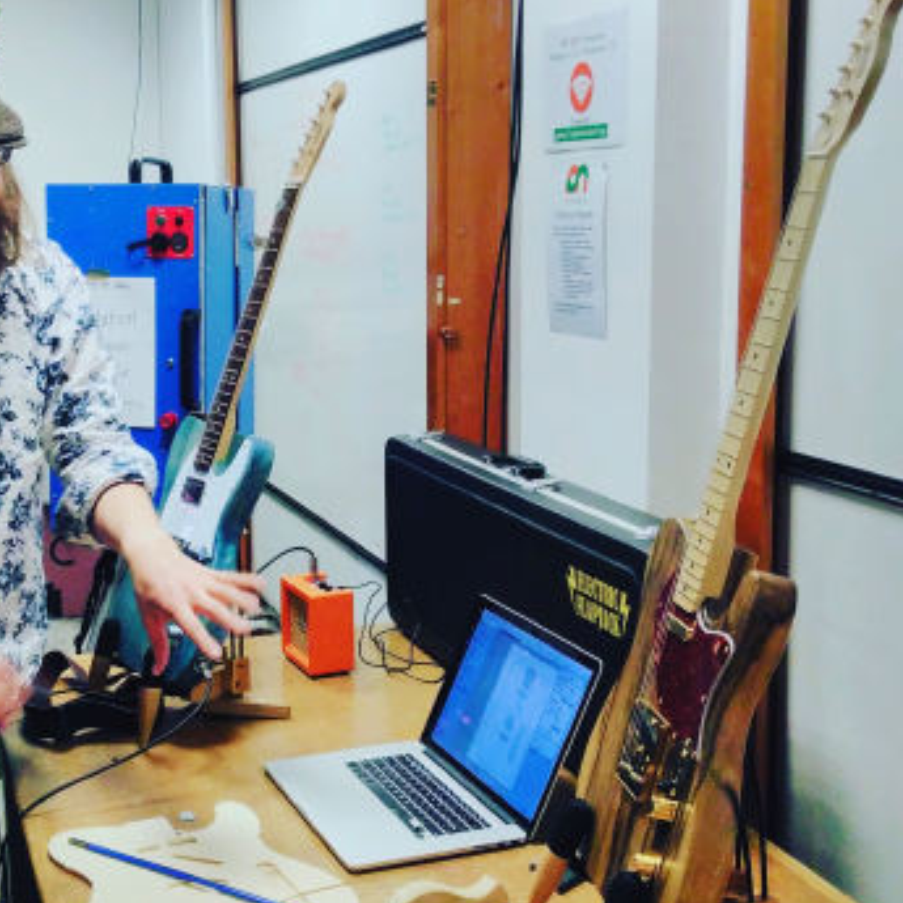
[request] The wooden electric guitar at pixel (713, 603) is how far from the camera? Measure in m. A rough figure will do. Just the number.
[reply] 1.9
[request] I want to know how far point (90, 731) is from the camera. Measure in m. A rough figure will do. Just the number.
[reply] 2.5
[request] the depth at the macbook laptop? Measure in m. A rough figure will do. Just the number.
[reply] 2.3
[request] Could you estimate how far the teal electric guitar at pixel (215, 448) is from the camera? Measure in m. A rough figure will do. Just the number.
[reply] 2.6
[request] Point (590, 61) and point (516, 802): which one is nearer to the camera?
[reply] point (516, 802)
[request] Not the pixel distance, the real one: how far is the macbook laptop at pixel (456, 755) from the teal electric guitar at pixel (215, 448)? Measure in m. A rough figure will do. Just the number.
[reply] 0.6
